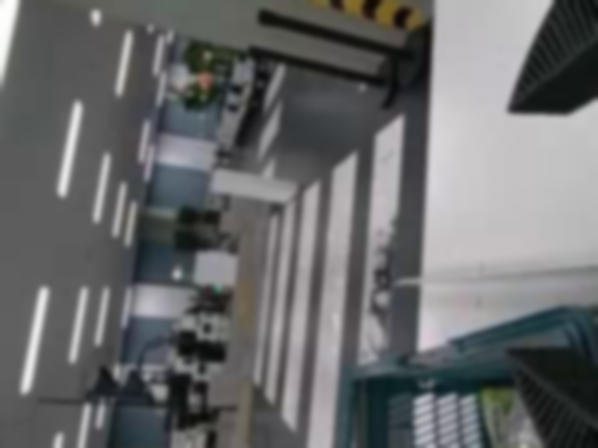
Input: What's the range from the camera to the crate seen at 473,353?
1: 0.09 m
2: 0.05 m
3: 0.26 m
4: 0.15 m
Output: 3
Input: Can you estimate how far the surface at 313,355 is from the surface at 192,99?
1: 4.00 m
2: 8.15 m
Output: 2
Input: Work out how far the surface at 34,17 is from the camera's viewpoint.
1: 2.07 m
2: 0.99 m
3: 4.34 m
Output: 3
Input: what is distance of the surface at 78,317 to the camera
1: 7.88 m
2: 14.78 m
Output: 1
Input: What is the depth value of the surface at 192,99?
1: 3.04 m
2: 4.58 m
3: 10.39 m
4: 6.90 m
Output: 3
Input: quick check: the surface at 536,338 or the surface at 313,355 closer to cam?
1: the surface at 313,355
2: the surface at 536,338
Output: 2
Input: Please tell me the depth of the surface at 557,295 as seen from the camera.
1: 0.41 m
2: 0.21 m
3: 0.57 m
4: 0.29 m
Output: 1
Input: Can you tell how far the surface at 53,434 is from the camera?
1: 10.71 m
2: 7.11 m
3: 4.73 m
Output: 2
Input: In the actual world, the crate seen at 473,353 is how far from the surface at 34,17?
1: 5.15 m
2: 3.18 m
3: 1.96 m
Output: 1
